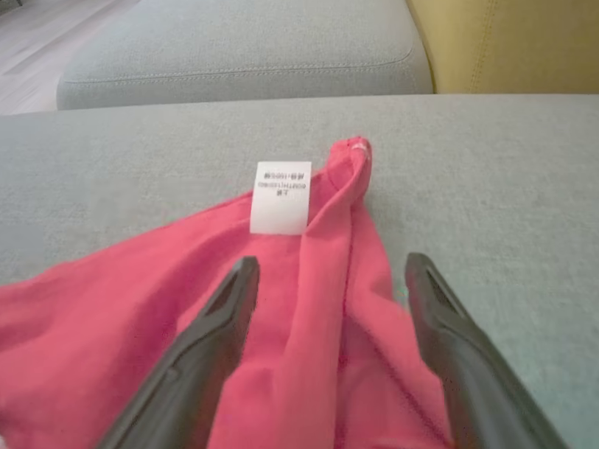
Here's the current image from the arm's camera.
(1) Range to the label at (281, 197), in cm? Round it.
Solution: 16 cm
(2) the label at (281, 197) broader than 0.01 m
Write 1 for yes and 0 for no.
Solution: 1
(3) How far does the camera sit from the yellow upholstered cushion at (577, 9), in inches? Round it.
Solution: 14 in
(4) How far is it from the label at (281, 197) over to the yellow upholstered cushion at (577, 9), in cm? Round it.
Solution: 39 cm
